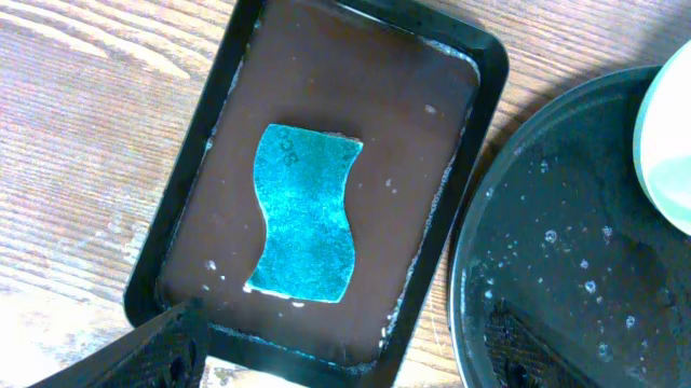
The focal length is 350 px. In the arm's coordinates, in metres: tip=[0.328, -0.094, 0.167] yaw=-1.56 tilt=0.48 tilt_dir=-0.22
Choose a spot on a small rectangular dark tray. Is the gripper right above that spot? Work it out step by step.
Small rectangular dark tray: at (288, 370)
Spot straight below the gripper: (321, 241)
Error right in the picture ≈ -0.023 m
Error up in the picture ≈ -0.090 m
Picture right, in the arm's axes = (cos(yaw), sin(yaw)) = (cos(-1.56), sin(-1.56)) = (0.011, -1.000)
Picture up, in the arm's axes = (-sin(yaw), cos(yaw)) = (1.000, 0.011)
Move = error right * picture right + error up * picture up = -0.023 * (0.011, -1.000) + (-0.090) * (1.000, 0.011) = (-0.090, 0.022) m
New position = tip + move = (0.328, -0.094) + (-0.090, 0.022) = (0.238, -0.072) m
Distance to move = sqrt((-0.090)^2 + 0.022^2) = 0.093 m
Lined up (within 0.02 m)? 0.093 >= 0.02, so no
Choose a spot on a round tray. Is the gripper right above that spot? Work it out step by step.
Round tray: at (569, 306)
Spot straight below the gripper: (321, 241)
Error right in the picture ≈ 0.203 m
Error up in the picture ≈ -0.055 m
Picture right, in the arm's axes = (cos(yaw), sin(yaw)) = (cos(-1.56), sin(-1.56)) = (0.011, -1.000)
Picture up, in the arm's axes = (-sin(yaw), cos(yaw)) = (1.000, 0.011)
Move = error right * picture right + error up * picture up = 0.203 * (0.011, -1.000) + (-0.055) * (1.000, 0.011) = (-0.053, -0.204) m
New position = tip + move = (0.328, -0.094) + (-0.053, -0.204) = (0.275, -0.298) m
Distance to move = sqrt((-0.053)^2 + (-0.204)^2) = 0.211 m
Lined up (within 0.02 m)? 0.211 >= 0.02, so no
